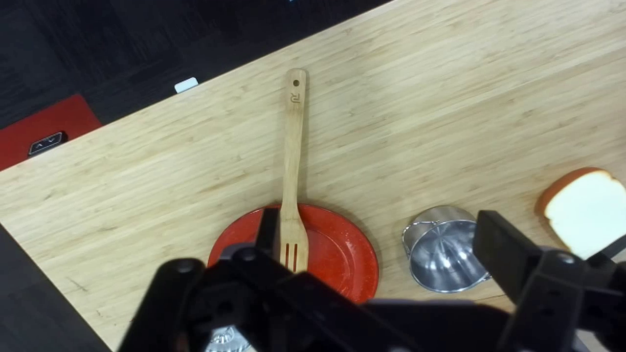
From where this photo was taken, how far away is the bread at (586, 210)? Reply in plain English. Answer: Looks like 489 millimetres.
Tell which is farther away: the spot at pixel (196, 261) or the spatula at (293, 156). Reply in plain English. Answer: That's the spatula at (293, 156).
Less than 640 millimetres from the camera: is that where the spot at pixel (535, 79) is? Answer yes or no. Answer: Yes
